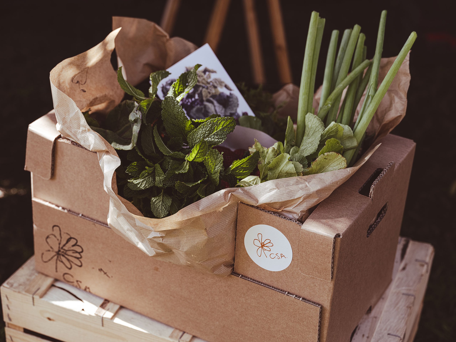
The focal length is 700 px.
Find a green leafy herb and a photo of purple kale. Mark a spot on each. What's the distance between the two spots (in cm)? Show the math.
Green leafy herb: at (168, 148), depth ≈ 91.3 cm
Photo of purple kale: at (207, 96), depth ≈ 107.8 cm
Gap in the image plane ≈ 9.6 cm
Depth gap = 107.8 − 91.3 = 16.5 cm
Distance = √(gap in the image plane² + depth gap²) = √(9.6² + 16.5²) = 19.1 cm
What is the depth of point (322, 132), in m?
0.93
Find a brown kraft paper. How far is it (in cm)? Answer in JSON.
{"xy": [214, 211], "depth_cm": 84.3}
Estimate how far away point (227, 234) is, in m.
0.88
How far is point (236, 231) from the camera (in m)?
0.88
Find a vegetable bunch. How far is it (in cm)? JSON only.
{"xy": [331, 117], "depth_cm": 99.5}
